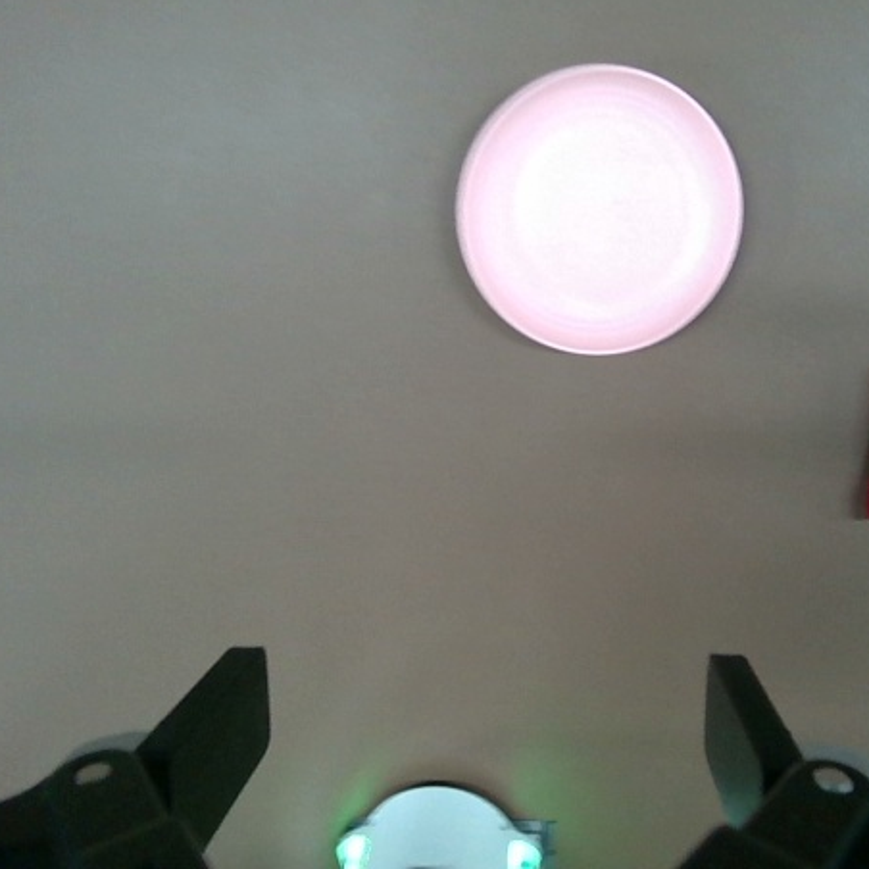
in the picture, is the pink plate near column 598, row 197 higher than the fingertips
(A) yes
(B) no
A

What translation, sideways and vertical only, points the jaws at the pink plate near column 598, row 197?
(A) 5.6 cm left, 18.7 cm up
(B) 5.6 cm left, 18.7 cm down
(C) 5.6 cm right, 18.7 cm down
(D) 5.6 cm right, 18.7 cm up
D

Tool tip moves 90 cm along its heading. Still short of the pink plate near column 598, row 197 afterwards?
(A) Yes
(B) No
B

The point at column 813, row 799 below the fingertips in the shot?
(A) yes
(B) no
A

